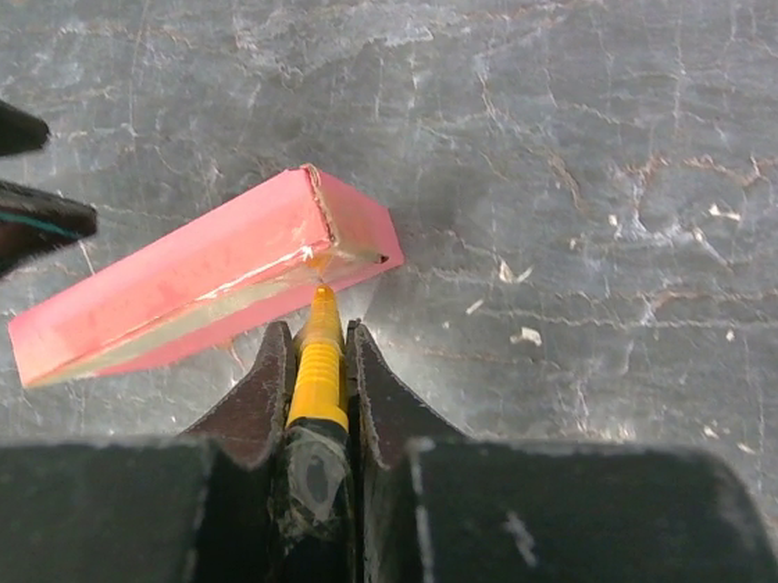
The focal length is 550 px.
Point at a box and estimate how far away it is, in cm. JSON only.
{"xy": [242, 265], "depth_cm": 15.8}
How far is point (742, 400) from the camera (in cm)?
17.7
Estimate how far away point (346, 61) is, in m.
0.24
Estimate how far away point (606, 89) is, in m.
0.20
